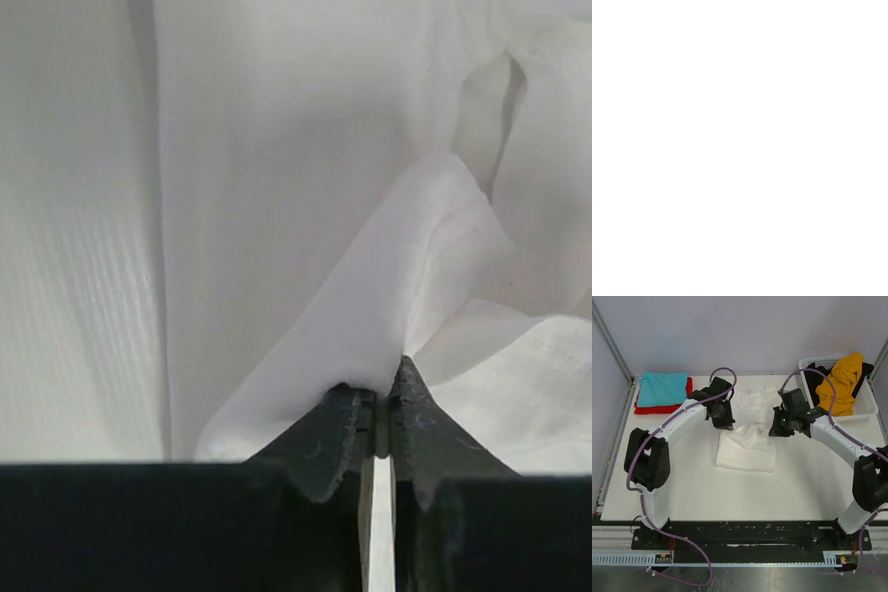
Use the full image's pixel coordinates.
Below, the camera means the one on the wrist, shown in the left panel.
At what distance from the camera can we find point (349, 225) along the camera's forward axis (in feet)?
0.786

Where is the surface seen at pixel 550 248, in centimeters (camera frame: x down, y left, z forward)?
(-2.2, -11.8, 25.7)

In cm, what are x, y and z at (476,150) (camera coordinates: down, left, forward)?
(-6.0, -7.4, 23.3)

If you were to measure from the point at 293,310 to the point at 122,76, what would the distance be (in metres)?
0.107

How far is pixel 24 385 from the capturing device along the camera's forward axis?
247 millimetres

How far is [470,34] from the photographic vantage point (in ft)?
0.699

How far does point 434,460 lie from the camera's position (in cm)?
7.9

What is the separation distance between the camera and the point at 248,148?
0.221m

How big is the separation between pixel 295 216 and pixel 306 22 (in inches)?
2.76

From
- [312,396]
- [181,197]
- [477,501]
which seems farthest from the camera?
[181,197]

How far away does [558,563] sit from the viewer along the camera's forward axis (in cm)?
2.9

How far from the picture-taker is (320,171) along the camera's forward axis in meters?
0.228

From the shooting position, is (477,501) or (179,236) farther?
(179,236)

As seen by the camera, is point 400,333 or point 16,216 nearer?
point 400,333

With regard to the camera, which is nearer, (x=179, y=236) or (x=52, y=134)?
(x=52, y=134)

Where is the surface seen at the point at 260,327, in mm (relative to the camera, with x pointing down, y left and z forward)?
(13, 14, 251)

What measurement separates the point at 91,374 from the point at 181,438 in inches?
1.89

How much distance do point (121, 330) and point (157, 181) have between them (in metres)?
0.062

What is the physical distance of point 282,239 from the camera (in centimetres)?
23.7

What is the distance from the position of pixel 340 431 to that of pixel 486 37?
7.19 inches

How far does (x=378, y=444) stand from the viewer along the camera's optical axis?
0.381ft

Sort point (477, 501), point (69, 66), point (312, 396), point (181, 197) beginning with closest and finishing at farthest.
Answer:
point (477, 501)
point (312, 396)
point (69, 66)
point (181, 197)

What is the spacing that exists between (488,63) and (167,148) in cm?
12.6
